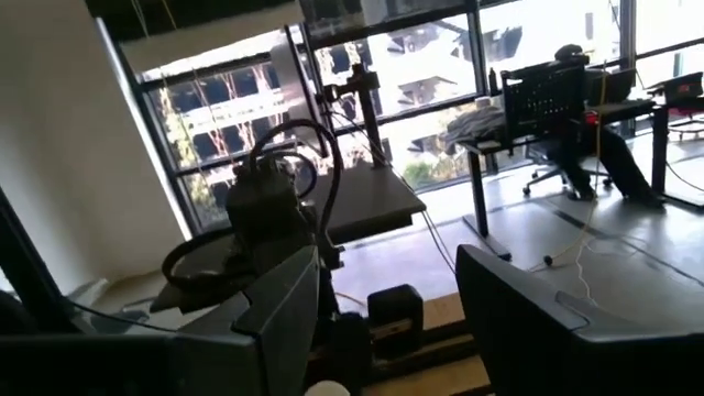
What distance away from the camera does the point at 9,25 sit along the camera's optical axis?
2.691 m

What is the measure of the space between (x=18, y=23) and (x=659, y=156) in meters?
4.875

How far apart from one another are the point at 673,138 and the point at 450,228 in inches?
98.15

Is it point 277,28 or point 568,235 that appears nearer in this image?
point 568,235

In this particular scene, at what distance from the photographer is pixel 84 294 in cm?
139.0

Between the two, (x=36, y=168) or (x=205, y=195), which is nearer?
(x=36, y=168)

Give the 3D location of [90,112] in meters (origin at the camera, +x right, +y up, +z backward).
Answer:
(-2.253, 0.713, -2.956)

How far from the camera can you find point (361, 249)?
2.989 meters

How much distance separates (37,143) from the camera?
2899 millimetres

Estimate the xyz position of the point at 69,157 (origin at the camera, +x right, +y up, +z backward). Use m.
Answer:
(-2.460, 0.339, -2.993)

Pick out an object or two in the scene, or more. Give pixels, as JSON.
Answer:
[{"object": "windows", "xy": [424, 77]}]

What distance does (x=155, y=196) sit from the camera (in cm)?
324.7

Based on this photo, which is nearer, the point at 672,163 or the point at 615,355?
the point at 615,355

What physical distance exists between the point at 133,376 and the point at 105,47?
371.2 cm

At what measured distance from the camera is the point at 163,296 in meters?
0.957

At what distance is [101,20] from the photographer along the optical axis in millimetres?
2932

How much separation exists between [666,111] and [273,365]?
310.2cm

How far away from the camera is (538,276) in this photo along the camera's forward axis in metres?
2.099
